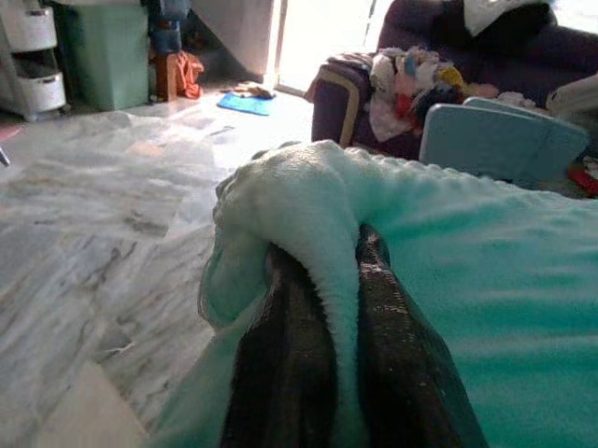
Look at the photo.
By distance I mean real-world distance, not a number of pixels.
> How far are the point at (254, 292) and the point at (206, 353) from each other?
Close to 2.1 cm.
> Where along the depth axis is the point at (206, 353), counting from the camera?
Approximately 10.6 cm.
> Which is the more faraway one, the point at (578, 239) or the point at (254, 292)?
The point at (578, 239).
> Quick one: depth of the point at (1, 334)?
The depth is 97.7 cm.
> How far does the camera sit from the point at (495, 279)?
Estimated at 11.1 cm.
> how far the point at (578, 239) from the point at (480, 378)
Somewhere around 8.2 cm.
